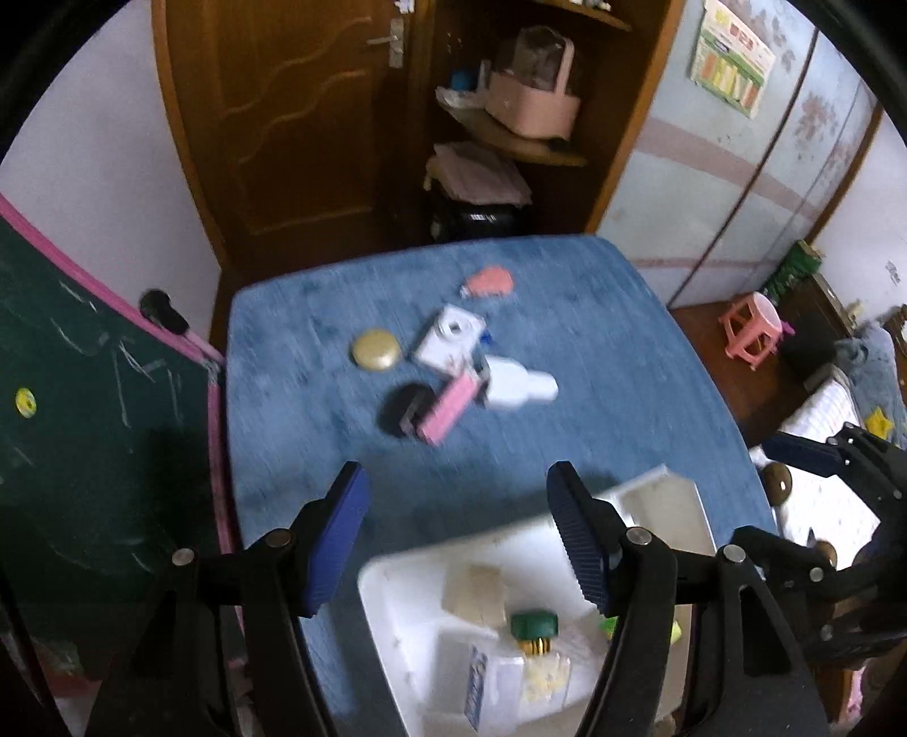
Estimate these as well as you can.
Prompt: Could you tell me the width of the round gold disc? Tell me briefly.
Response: I'd estimate 5.4 cm.

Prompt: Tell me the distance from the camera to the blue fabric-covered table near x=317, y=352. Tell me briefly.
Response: Looks like 39.0 cm.

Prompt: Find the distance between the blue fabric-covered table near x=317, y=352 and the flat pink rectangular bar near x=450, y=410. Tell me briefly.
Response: That's roughly 17.4 cm.

